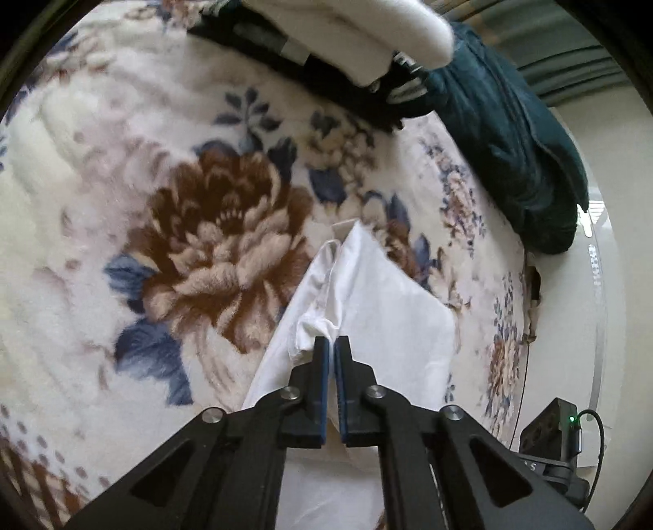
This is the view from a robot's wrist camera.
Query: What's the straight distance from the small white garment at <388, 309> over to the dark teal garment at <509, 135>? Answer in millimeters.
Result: That's roughly 523 mm.
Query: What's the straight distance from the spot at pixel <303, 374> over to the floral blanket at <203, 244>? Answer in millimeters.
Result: That's roughly 114 mm.
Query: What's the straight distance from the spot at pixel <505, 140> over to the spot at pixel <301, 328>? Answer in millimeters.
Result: That's roughly 557 mm.
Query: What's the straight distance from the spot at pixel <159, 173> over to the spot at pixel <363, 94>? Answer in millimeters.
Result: That's roughly 238 mm.
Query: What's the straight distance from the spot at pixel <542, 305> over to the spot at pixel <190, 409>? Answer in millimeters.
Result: That's roughly 1045 mm.
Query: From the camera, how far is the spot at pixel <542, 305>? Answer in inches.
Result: About 26.6 in from the camera.
